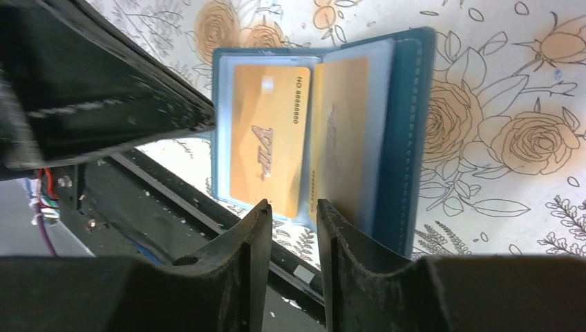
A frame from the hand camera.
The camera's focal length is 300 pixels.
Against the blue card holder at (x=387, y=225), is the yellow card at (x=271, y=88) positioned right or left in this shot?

left

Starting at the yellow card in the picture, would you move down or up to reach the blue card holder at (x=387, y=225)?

down

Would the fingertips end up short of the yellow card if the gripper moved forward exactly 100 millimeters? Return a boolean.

False

